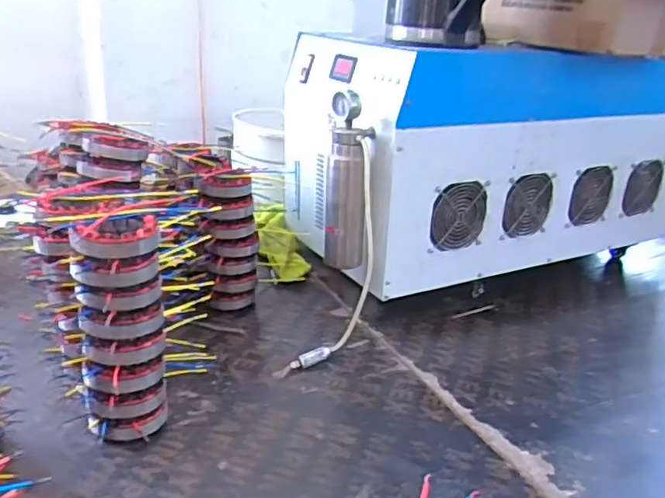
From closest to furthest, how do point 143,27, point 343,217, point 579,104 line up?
point 343,217 < point 579,104 < point 143,27

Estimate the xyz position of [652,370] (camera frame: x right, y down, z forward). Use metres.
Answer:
(0.488, 0.184, 0.917)

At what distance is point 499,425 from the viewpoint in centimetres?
76.4

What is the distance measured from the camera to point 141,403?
0.701 metres

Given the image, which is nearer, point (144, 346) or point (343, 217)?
point (144, 346)

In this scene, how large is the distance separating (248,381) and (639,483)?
1.653ft

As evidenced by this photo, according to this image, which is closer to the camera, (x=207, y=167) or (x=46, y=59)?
(x=207, y=167)

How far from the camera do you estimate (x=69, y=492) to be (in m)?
0.651

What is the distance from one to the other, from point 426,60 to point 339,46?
0.203 metres

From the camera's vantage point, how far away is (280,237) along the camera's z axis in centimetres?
115.4

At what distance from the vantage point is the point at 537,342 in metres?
1.006

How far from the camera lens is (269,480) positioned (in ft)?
2.179

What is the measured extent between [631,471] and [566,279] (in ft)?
1.820

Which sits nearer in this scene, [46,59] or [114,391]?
[114,391]

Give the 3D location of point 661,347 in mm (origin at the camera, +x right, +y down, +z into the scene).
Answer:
(524, 157, 962)

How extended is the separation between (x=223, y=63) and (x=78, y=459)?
114.7 centimetres

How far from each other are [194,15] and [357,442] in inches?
47.32

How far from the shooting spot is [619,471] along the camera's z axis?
2.287 ft

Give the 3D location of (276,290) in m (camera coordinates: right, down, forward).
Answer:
(-0.102, 0.076, 1.131)

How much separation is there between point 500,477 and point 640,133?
771 mm

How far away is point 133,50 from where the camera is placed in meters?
1.550

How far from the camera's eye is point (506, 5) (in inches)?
41.76

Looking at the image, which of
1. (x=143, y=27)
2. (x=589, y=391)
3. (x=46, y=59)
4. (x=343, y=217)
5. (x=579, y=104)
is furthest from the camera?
(x=46, y=59)
